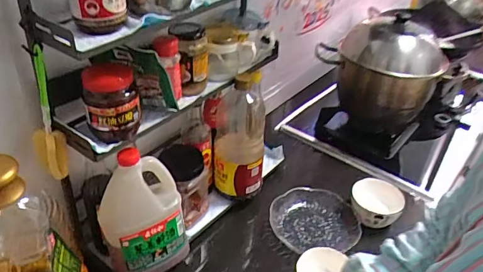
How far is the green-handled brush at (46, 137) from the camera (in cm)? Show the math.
Edges: (33, 46), (67, 176)
True size parallel to the image plane ≈ 19.7 cm
Size in pixels = sqrt((67 - 33)^2 + (176 - 46)^2) = 134 px
Focal length ≈ 430 px
Distance from the camera = focal length * true size / size in pixels = 430 * 19.7 / 134 = 63.2 cm
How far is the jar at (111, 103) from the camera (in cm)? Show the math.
Edges: (111, 62), (111, 143)
True size parallel to the image plane ≈ 12.4 cm
Size in pixels = 143 - 62 = 81 px
Distance from the camera = focal length * true size / size in pixels = 430 * 12.4 / 81 = 65.8 cm
